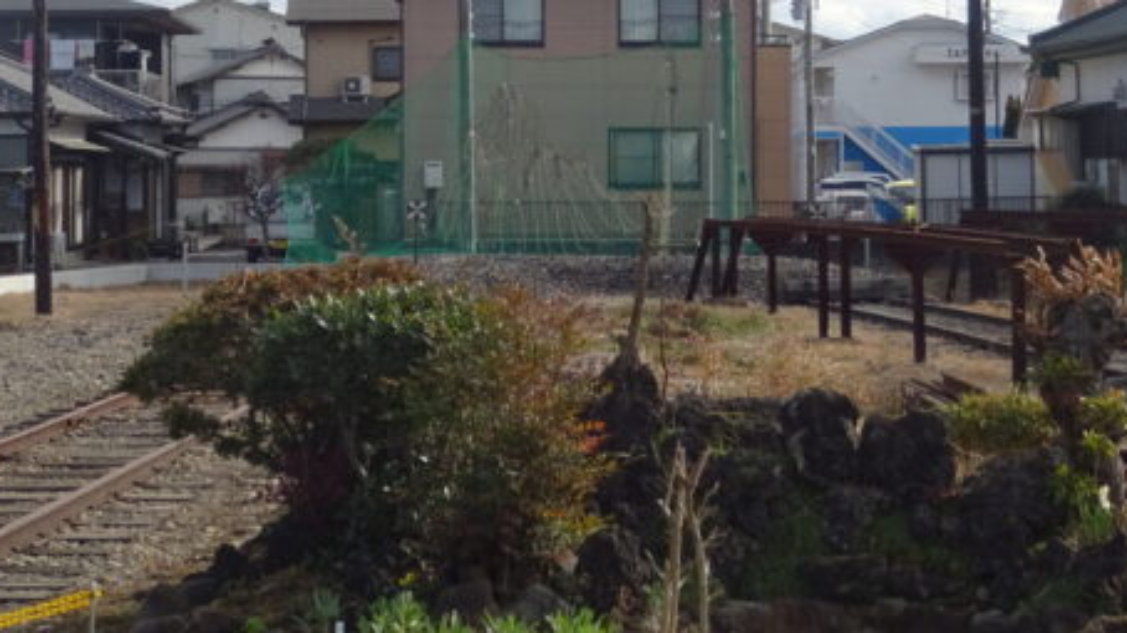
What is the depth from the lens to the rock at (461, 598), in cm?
908.6
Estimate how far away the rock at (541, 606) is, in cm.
903.1
